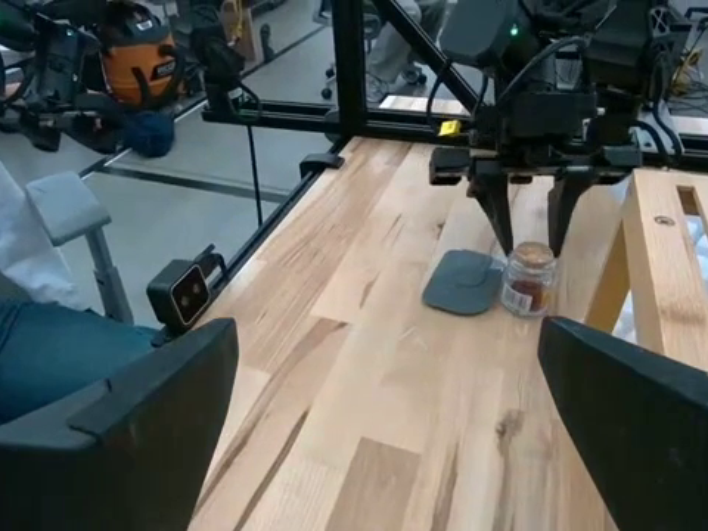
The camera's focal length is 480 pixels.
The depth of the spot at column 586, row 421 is 0.092m.
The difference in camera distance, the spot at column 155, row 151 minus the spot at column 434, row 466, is 2.657m.
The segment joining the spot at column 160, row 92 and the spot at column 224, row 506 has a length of 3.442m.
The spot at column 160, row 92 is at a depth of 3.230m.
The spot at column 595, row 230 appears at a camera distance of 0.527m.
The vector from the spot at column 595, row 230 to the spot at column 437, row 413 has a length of 0.301m.
